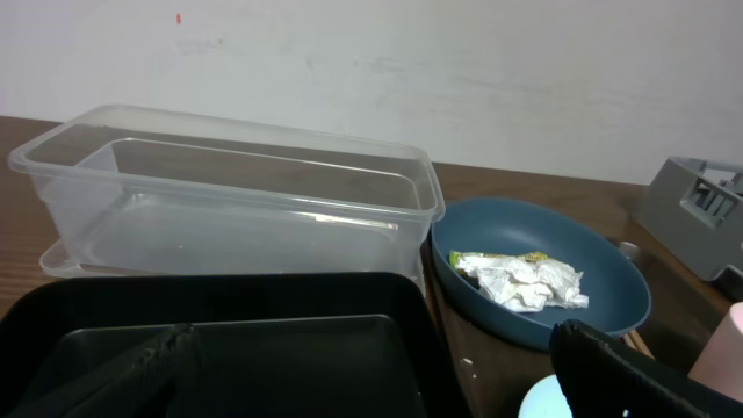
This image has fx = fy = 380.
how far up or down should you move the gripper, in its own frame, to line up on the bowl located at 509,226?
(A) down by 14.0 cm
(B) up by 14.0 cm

A

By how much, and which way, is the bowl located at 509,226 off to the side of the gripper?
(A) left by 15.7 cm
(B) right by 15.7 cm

B

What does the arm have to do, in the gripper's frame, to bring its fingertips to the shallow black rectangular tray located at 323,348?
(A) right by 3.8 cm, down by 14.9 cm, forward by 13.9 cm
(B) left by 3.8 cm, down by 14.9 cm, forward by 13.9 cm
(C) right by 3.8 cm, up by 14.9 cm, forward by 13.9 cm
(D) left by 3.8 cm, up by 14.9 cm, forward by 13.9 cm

B

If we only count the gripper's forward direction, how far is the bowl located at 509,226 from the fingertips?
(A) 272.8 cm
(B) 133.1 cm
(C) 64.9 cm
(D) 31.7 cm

D

